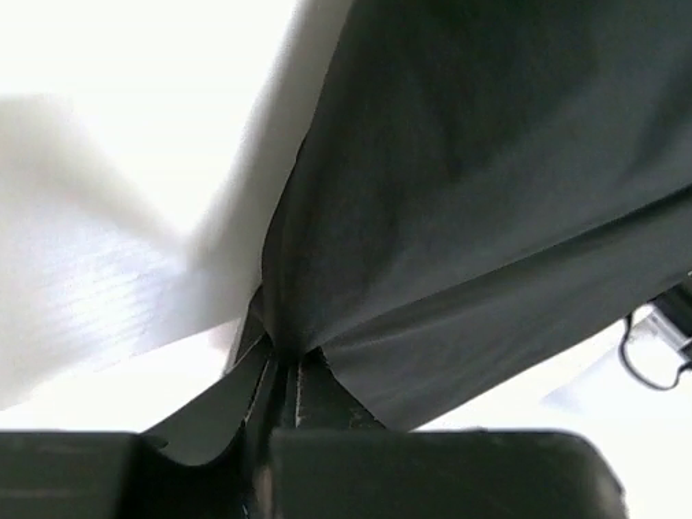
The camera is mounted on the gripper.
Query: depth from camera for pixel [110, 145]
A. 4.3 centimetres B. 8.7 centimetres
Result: B.
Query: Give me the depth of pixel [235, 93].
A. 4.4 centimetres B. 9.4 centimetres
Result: B.
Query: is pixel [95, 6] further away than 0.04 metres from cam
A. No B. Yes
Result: B.
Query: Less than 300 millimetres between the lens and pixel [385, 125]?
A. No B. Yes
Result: B.
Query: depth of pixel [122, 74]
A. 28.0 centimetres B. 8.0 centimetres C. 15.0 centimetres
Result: B.
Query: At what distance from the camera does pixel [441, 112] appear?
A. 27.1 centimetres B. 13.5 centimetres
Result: B.
